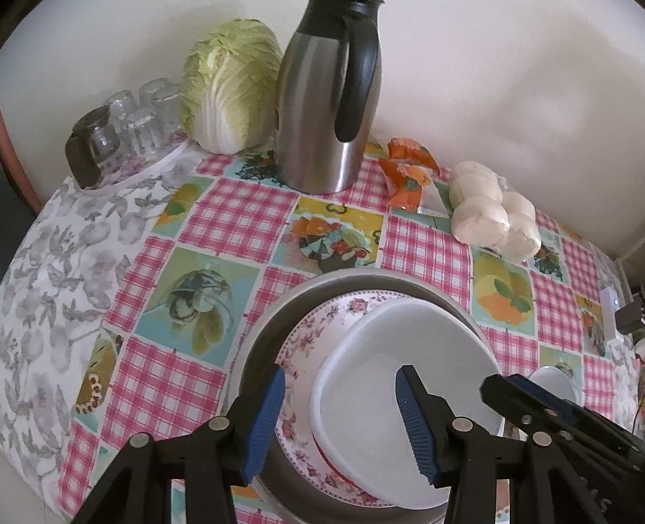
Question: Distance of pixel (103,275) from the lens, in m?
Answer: 0.281 m

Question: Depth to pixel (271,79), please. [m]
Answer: 0.309 m

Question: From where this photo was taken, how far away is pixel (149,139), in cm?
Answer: 35.9 cm

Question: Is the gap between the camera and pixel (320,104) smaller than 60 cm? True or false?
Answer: True

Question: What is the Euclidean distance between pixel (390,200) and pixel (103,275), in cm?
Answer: 39.0 cm

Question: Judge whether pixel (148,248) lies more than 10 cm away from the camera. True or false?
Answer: True

